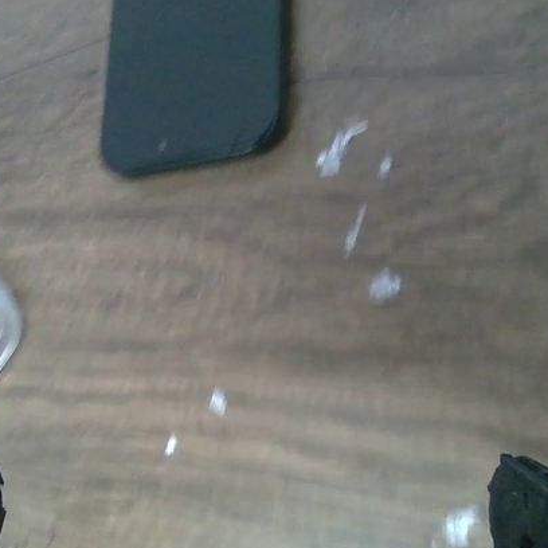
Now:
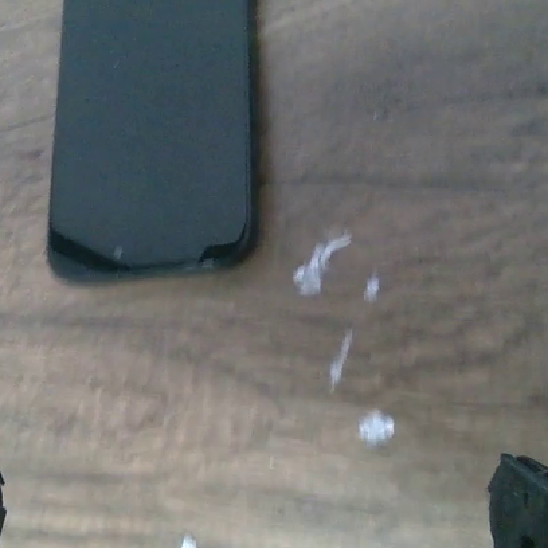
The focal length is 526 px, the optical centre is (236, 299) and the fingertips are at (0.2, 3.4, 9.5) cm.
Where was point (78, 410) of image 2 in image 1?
[124, 289]
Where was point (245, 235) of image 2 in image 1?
[273, 124]
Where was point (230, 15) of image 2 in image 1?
out of view
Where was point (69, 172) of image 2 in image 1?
[120, 83]
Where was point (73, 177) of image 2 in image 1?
[123, 87]
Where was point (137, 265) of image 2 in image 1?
[178, 155]
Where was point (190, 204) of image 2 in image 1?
[225, 100]
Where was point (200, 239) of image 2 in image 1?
[233, 129]
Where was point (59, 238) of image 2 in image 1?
[111, 140]
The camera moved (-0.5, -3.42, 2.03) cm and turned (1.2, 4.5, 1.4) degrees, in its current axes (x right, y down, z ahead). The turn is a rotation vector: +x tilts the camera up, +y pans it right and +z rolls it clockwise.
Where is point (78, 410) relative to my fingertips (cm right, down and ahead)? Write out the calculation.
Match in image 1: (124, 289)
Lens distortion: small
With the camera's turn undone = (124, 289) rotated by (-1.2, -4.5, -1.4) degrees = (80, 303)
Shift in y = 303 - 410 = -107 px
Pixels from centre = 303 - 299 = 4 px
Depth = (focal length * move down - pixels from centre * move ahead) / shift = (526 * (-3.42) - 4 * 2.03) / (-107) = (-1798.92 - 8.12) / (-107) = -1807.04 / (-107) = 16.9 cm
Right of the camera = (x - centre x) * depth / focal length = (78 - 236) * 16.9 / 526 = -5.1 cm
Down from the camera = (y - centre y) * depth / focal length = (410 - 299) * 16.9 / 526 = 3.6 cm
Offset = (right, down, depth) - fingertips = (-5.1, 3.6, 16.9) - (0.2, 3.4, 9.5) = (-5.3, 0.2, 7.4) cm
Would the fingertips close on that exact spot? no
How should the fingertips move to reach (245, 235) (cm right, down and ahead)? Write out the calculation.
Match in image 1: (273, 124)
Lens distortion: small
With the camera's turn undone = (273, 124) rotated by (-1.2, -4.5, -1.4) degrees = (227, 136)
Shift in y = 136 - 235 = -99 px
Pixels from centre = 136 - 299 = -163 px
Depth = (focal length * move down - pixels from centre * move ahead) / shift = (526 * (-3.42) - (-163) * 2.03) / (-99) = (-1798.92 - (-330.89)) / (-99) = -1468.03 / (-99) = 14.8 cm
Right of the camera = (x - centre x) * depth / focal length = (245 - 236) * 14.8 / 526 = 0.3 cm
Down from the camera = (y - centre y) * depth / focal length = (235 - 299) * 14.8 / 526 = -1.8 cm
Offset = (right, down, depth) - fingertips = (0.3, -1.8, 14.8) - (0.2, 3.4, 9.5) = (0.1, -5.2, 5.3) cm
Would the fingertips close on that exact spot? no
